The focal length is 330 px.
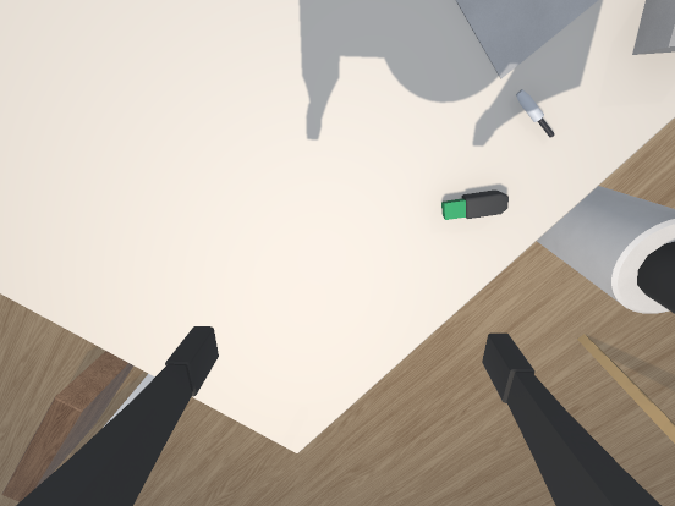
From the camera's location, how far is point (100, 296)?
34.1 centimetres

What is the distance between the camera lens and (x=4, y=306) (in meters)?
1.433

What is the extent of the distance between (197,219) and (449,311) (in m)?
0.250

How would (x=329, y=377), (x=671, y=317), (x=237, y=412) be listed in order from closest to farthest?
1. (x=329, y=377)
2. (x=237, y=412)
3. (x=671, y=317)

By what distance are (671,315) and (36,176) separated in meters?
1.819

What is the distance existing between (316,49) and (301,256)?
0.163 m

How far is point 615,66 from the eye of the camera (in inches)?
8.89

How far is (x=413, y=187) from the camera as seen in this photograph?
27.1 cm

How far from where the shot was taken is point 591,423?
142.9cm

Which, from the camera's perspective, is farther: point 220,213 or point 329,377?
point 329,377

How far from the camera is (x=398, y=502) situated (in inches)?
69.24

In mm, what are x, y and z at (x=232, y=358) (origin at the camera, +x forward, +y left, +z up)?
(359, 113, -116)

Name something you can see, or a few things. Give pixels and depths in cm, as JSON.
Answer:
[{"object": "plug", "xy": [533, 111], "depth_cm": 23.5}]

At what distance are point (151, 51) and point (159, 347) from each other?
27.8cm

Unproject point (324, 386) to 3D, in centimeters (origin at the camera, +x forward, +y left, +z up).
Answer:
(36.4, 1.4, -15.1)

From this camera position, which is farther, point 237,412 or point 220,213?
point 237,412

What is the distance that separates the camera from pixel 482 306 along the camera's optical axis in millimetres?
1242

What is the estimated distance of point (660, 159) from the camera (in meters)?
0.989
